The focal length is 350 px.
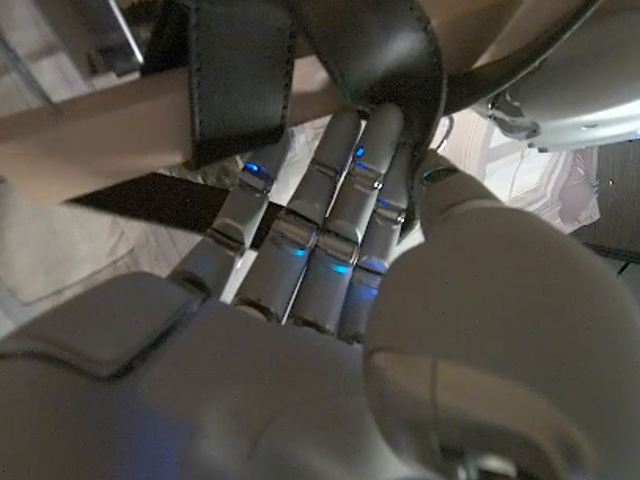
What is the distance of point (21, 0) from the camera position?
0.970ft

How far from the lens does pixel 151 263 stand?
378 millimetres

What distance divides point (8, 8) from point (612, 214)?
229.4cm

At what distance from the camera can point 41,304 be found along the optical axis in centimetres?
35.2

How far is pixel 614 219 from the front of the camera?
178.3 centimetres

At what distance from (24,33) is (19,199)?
131 mm

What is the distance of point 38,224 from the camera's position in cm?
33.2

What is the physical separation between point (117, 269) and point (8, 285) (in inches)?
3.61

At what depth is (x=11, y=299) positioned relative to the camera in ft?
1.12

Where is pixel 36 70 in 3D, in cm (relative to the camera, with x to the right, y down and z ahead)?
(-24.6, -13.6, 30.7)

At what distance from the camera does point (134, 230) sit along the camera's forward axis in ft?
1.21

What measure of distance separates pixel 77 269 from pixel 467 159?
603 millimetres

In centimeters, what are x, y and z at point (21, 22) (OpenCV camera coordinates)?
(-25.1, -16.8, 29.8)

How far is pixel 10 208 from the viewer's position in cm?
32.1

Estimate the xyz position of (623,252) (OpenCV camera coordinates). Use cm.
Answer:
(158.9, 6.3, 182.8)

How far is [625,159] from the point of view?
1.62m

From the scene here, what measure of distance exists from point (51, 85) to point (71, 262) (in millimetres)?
152
